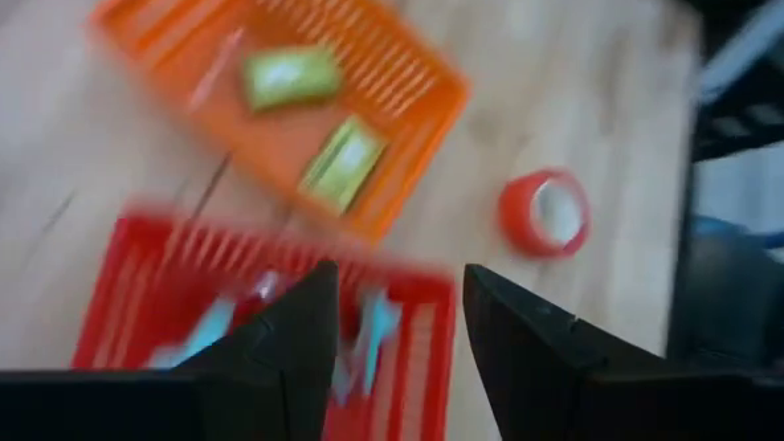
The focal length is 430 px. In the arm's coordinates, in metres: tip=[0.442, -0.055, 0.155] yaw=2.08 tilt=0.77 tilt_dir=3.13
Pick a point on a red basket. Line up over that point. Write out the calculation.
Red basket: pixel (147, 294)
Where the gripper would land: (260, 314)
Gap right in the image ≈ -0.061 m
Gap up in the image ≈ 0.006 m
Image right, in the arm's axes = (cos(yaw), sin(yaw)) = (cos(2.08), sin(2.08)) = (-0.487, 0.873)
Image up, in the arm's axes = (-sin(yaw), cos(yaw)) = (-0.873, -0.487)
Move = gap right · image right + gap up · image up = -0.061 · (-0.487, 0.873) + 0.006 · (-0.873, -0.487) = (0.024, -0.056) m
Target = tip + move = (0.442, -0.055) + (0.024, -0.056) = (0.466, -0.111) m
Distance to move = √(0.024² + (-0.056)²) = 0.061 m
Lined up already (within 0.02 m)? 0.061 ≥ 0.02, so no
